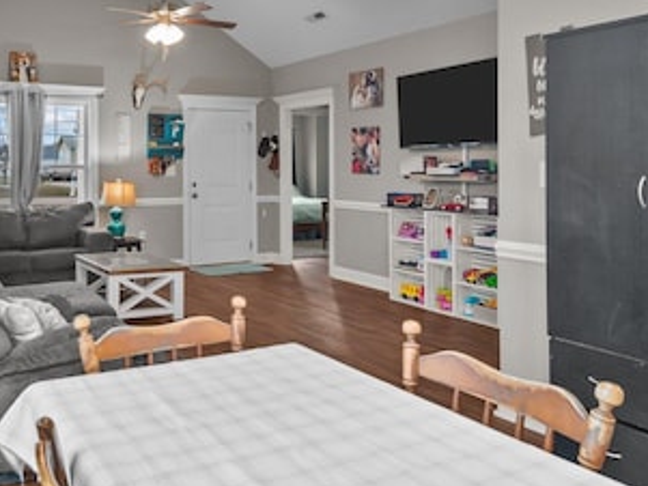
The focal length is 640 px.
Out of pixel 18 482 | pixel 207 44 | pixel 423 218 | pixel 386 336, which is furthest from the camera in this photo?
pixel 207 44

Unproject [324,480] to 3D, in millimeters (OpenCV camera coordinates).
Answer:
(-12, 385, 1126)

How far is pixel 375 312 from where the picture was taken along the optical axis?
5856 mm

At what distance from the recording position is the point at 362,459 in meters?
1.22

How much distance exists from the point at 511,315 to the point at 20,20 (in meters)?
5.56

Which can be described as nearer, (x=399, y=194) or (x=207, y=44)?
(x=399, y=194)

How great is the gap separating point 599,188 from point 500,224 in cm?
92

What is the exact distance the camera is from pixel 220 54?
7.68 metres

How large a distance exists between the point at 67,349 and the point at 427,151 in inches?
173

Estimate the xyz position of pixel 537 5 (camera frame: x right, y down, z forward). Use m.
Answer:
(1.04, -1.21, 3.37)

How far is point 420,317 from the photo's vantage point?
5814mm

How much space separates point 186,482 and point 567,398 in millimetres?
837

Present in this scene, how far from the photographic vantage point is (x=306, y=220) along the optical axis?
10.0m

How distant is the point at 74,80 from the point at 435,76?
3816 millimetres

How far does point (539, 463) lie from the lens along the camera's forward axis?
1.27 metres

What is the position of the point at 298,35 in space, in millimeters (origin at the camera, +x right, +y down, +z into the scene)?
(-300, -2378, 7127)

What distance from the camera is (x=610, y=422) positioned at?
136cm

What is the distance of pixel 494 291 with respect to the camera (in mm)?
5612

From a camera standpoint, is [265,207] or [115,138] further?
[265,207]

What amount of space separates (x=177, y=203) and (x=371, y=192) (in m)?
2.34

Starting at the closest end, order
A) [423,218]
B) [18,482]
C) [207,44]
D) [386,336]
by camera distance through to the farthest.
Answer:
[18,482]
[386,336]
[423,218]
[207,44]

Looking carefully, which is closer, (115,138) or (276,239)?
(115,138)

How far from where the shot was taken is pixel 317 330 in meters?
5.15
